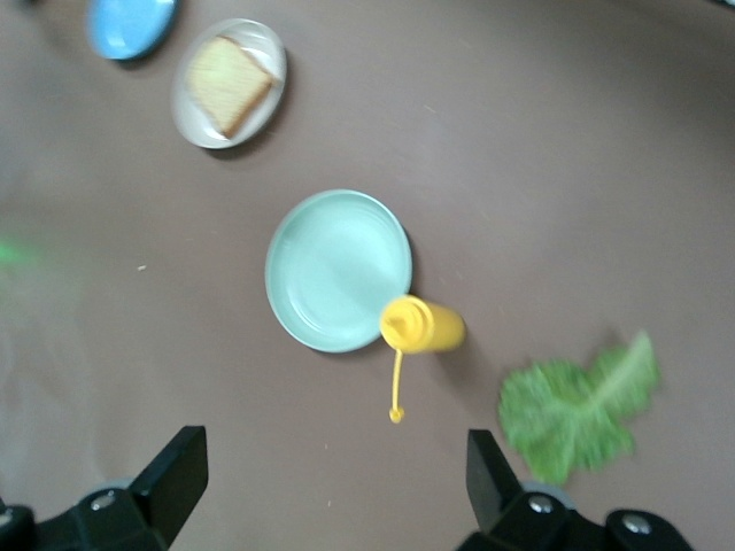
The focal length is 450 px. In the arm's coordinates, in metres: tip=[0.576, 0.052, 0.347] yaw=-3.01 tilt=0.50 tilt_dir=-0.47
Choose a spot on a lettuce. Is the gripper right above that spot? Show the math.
Lettuce: pixel (581, 409)
Going straight down, the gripper lands at: (490, 376)
Offset right in the picture: about 0.087 m
Offset up in the picture: about -0.029 m
Picture right, in the arm's axes = (cos(yaw), sin(yaw)) = (cos(-3.01), sin(-3.01)) = (-0.991, -0.131)
Picture up, in the arm's axes = (-sin(yaw), cos(yaw)) = (0.131, -0.991)
Move = offset right * picture right + offset up * picture up = 0.087 * (-0.991, -0.131) + (-0.029) * (0.131, -0.991) = (-0.090, 0.017) m
New position = tip + move = (0.576, 0.052) + (-0.090, 0.017) = (0.486, 0.069) m
Length of the move = sqrt((-0.090)^2 + 0.017^2) = 0.092 m
Lined up (within 0.02 m)? 0.092 >= 0.02, so no
